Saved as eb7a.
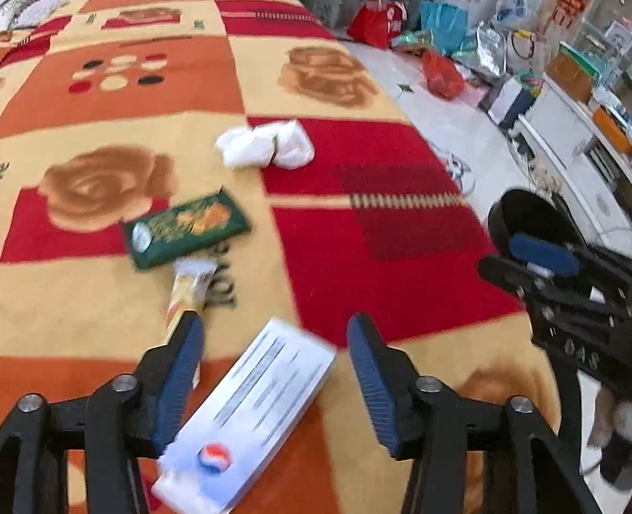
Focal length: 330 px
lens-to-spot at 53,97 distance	30 cm
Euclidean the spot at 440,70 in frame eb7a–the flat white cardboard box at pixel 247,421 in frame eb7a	196 cm
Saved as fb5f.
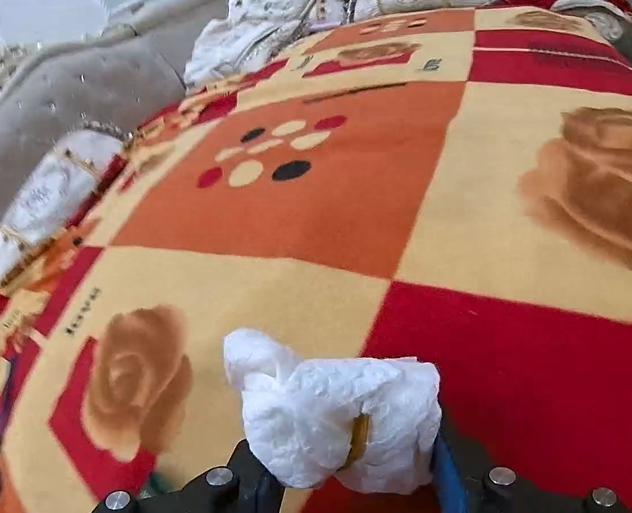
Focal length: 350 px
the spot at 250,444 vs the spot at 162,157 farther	The spot at 162,157
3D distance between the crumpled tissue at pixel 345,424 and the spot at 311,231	15 cm
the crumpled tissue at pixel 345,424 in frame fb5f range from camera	8 cm
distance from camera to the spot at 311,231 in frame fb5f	21 cm
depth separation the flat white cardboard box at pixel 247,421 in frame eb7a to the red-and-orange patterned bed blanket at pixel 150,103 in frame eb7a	16 cm
